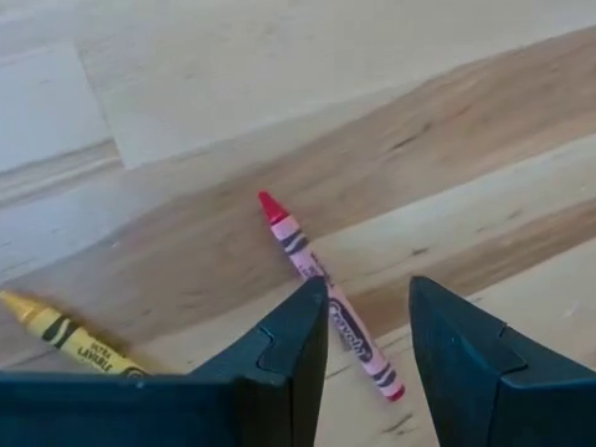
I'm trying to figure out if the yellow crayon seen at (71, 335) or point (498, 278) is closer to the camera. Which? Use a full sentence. Of the yellow crayon seen at (71, 335) and point (498, 278), the lower depth value goes to the yellow crayon seen at (71, 335).
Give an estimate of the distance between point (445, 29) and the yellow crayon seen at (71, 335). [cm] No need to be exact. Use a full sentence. The actual distance between point (445, 29) and the yellow crayon seen at (71, 335) is close to 17 cm.
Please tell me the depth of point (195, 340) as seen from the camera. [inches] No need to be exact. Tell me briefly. From the lens, point (195, 340) is about 6 in away.
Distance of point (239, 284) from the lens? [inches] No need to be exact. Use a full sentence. Relative to the camera, point (239, 284) sits at a depth of 6 in.
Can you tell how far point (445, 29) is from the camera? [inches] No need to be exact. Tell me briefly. Point (445, 29) lies at roughly 6 in from the camera.
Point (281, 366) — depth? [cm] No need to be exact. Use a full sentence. The estimated depth of point (281, 366) from the camera is 6 cm.
